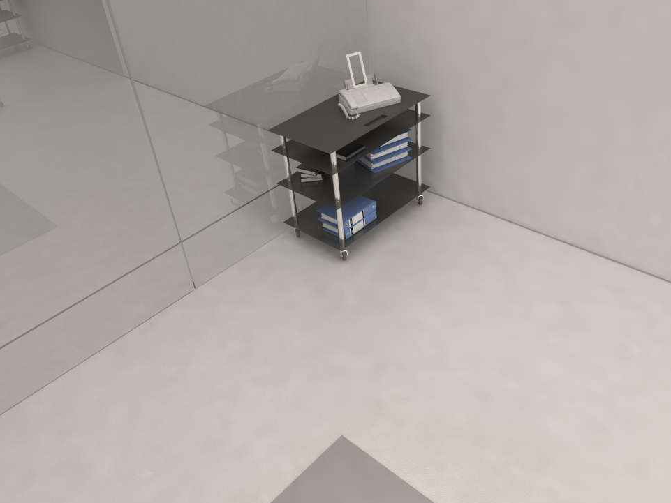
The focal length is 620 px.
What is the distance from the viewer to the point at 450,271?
4.05m

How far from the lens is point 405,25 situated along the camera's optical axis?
421 centimetres

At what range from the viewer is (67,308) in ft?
11.4

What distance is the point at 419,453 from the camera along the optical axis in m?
2.98

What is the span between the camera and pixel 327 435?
3.11 metres

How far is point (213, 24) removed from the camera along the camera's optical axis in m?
3.49

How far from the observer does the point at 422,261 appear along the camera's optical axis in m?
4.15

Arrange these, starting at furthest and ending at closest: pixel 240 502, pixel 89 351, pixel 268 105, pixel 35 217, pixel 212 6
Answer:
pixel 268 105, pixel 89 351, pixel 212 6, pixel 35 217, pixel 240 502

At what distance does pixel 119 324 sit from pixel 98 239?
23.6 inches

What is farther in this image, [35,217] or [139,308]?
[139,308]

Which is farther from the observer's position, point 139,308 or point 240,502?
point 139,308

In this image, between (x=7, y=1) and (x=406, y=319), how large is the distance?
102 inches

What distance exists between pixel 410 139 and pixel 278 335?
64.3 inches

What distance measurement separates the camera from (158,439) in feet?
10.5

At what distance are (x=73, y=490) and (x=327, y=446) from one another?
4.09 feet

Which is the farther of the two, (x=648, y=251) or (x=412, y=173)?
(x=412, y=173)

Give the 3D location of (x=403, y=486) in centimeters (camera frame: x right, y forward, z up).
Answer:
(31, 284, -108)

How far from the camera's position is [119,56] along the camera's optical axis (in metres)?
3.16

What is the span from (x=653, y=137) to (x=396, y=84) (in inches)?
71.2

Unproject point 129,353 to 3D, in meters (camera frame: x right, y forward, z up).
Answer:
(-1.23, 3.71, -0.61)

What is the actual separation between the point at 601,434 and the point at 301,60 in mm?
2837

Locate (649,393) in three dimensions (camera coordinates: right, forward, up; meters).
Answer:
(1.59, 3.13, -0.72)

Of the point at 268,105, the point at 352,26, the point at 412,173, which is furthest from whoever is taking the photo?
the point at 412,173
